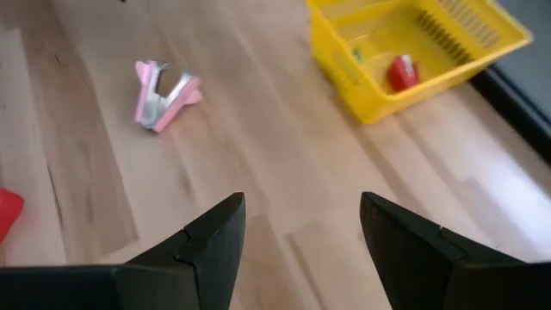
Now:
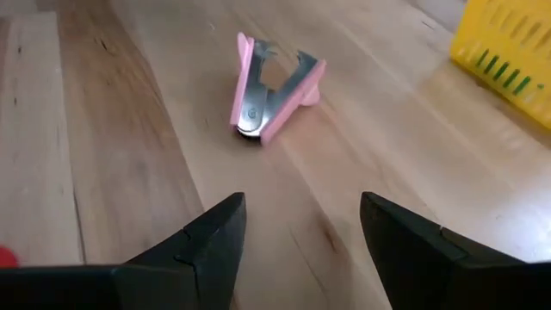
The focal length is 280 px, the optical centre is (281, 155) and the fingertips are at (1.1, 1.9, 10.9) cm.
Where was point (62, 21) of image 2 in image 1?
[25, 40]
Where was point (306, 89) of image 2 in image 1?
[187, 94]
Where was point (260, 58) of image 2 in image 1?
[157, 74]
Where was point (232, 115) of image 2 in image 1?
[136, 115]
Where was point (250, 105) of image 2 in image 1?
[148, 108]
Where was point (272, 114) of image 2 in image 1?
[162, 113]
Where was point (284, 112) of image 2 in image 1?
[171, 111]
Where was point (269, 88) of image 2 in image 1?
[160, 96]
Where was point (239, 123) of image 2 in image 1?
[141, 120]
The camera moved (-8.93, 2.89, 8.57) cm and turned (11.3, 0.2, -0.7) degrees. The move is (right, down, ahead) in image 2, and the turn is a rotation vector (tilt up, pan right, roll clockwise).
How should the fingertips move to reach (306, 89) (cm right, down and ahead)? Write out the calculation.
In image 1: (187, 94)
Lens distortion: small
Without the rotation = (187, 94) rotated by (-11.3, -0.2, 0.7) degrees = (189, 149)
Shift in x = 189 − 306 = -117 px
Pixels from centre = 189 − 281 = -92 px
Depth = (focal length × move right − pixels from centre × move ahead) / shift = (280 × (-8.93) − (-92) × 8.57) / (-117) = (-2500.4 − (-788.44)) / (-117) = -1711.96 / (-117) = 14.6 cm
Right of the camera = (x − centre x) × depth / focal length = (306 − 281) × 14.6 / 280 = 1.3 cm
Down from the camera = (y − centre y) × depth / focal length = (89 − 155) × 14.6 / 280 = -3.4 cm
Offset = (right, down, depth) − fingertips = (1.3, -3.4, 14.6) − (1.1, 1.9, 10.9) = (0.2, -5.3, 3.7) cm
Between the fingers? no
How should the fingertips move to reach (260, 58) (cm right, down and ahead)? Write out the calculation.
In image 1: (157, 74)
Lens distortion: small
Without the rotation = (157, 74) rotated by (-11.3, -0.2, 0.7) degrees = (161, 130)
Shift in x = 161 − 260 = -99 px
Pixels from centre = 161 − 281 = -120 px
Depth = (focal length × move right − pixels from centre × move ahead) / shift = (280 × (-8.93) − (-120) × 8.57) / (-99) = (-2500.4 − (-1028.4)) / (-99) = -1472 / (-99) = 14.9 cm
Right of the camera = (x − centre x) × depth / focal length = (260 − 281) × 14.9 / 280 = -1.1 cm
Down from the camera = (y − centre y) × depth / focal length = (58 − 155) × 14.9 / 280 = -5.2 cm
Offset = (right, down, depth) − fingertips = (-1.1, -5.2, 14.9) − (1.1, 1.9, 10.9) = (-2.2, -7.1, 4.0) cm
Between the fingers? no
